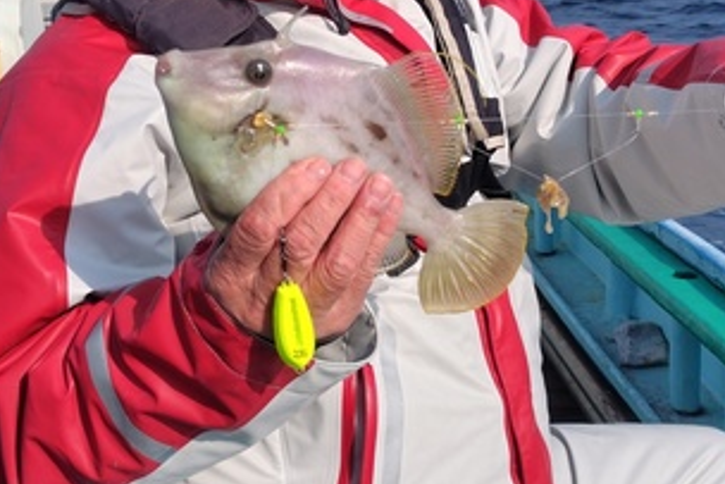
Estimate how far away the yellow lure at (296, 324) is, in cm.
57.0
